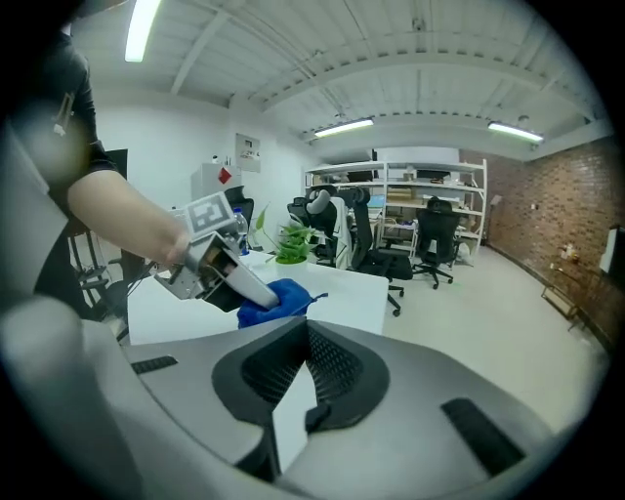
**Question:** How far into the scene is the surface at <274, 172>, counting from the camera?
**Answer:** approx. 261 centimetres

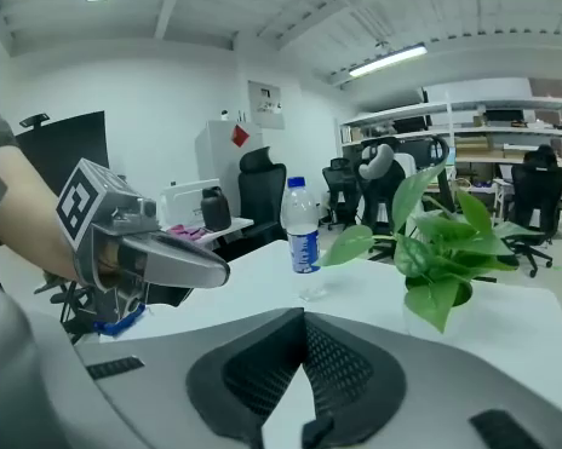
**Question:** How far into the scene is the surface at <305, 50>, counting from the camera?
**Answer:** approx. 207 centimetres

